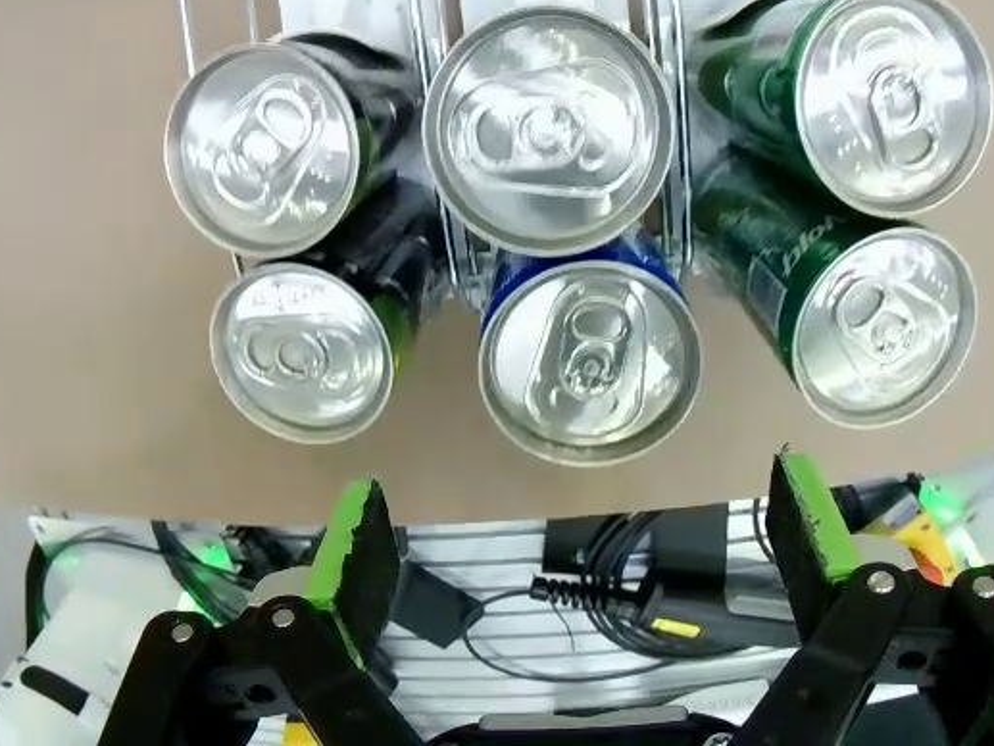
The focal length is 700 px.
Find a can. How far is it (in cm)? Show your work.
Location: (550, 122)
Endpoints: (437, 76), (660, 188)
Size in the image = sqrt((660 - 437)^2 + (188 - 76)^2) = 250 px
Real size ≈ 5.2 cm
Depth = focal length * real size / size in the image = 700 * 5.2 / 250 = 14.6 cm
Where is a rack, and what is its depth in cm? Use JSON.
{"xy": [425, 16], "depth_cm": 25.4}
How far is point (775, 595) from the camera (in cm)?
51.5
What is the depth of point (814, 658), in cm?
7.8
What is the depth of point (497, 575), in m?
0.543
